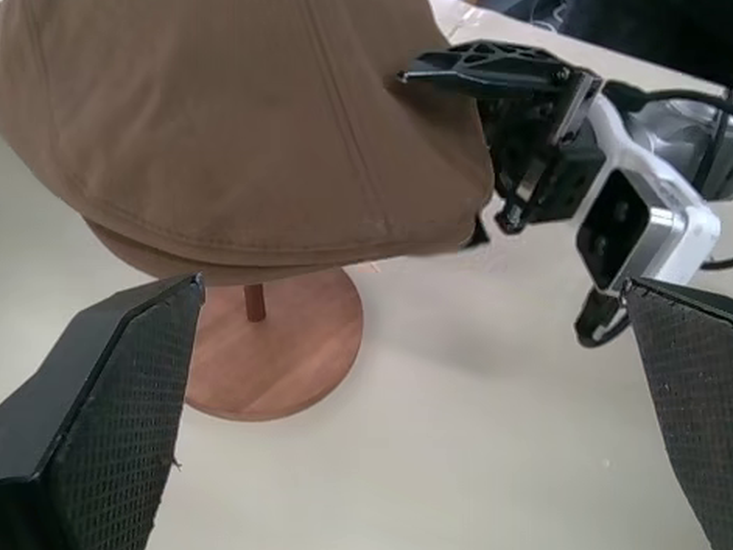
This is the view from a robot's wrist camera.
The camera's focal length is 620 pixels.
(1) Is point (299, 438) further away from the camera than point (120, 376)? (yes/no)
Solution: yes
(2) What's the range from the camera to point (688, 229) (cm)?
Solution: 22.3
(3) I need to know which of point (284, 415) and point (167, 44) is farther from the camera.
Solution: point (284, 415)
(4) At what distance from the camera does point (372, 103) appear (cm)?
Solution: 21.3
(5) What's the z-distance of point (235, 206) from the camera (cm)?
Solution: 19.8
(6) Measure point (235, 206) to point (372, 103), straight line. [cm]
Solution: 6.0
